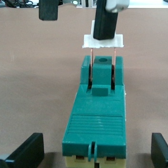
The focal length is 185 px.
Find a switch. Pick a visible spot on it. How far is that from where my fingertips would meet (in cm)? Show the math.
Where the fingertips would meet: pixel (96, 143), depth: about 16.4 cm
Switch: pixel (95, 118), depth: about 14.0 cm
Ahead = object depth - fingertip depth = 14.0 - 16.4 = -2.4 cm
Right of the fingertips: about 0.0 cm
Down from the fingertips: about -2.8 cm
Total distance = sqrt(ahead^2 + right^2 + down^2) = sqrt((-2.4)^2 + 0.0^2 + (-2.8)^2) = 3.7 cm
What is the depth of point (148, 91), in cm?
22.4
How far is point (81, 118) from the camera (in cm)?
14.0
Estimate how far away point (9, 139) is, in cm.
16.0
